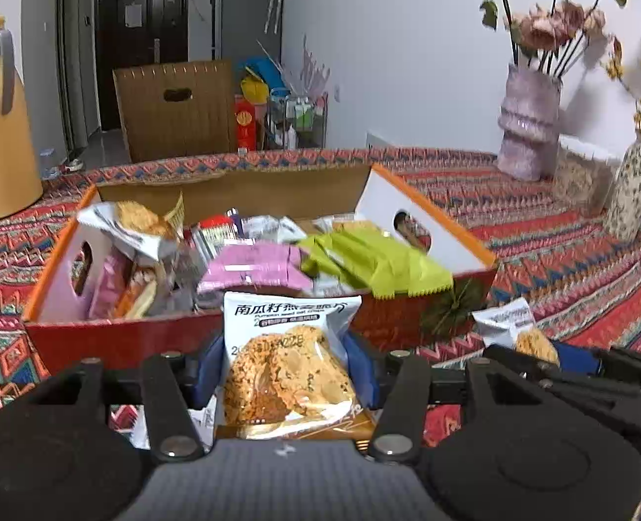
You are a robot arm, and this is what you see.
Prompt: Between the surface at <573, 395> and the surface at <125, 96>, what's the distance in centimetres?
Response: 117.3

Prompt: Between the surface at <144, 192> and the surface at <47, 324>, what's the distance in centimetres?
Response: 22.7

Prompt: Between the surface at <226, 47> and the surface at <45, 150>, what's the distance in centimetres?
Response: 167.3

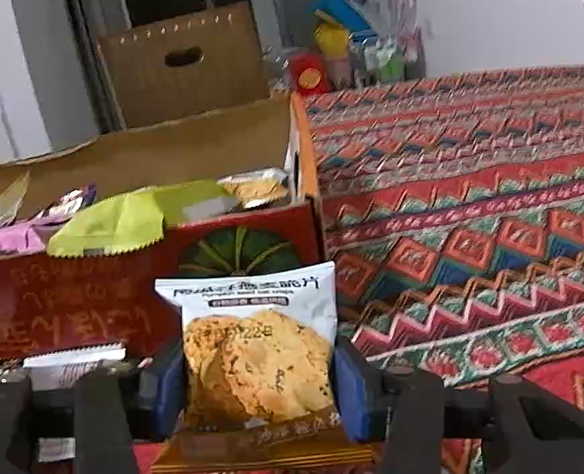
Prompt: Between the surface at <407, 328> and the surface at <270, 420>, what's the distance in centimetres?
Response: 11.8

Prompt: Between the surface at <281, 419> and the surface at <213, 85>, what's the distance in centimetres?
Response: 114.5

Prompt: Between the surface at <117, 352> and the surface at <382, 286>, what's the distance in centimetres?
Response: 13.9

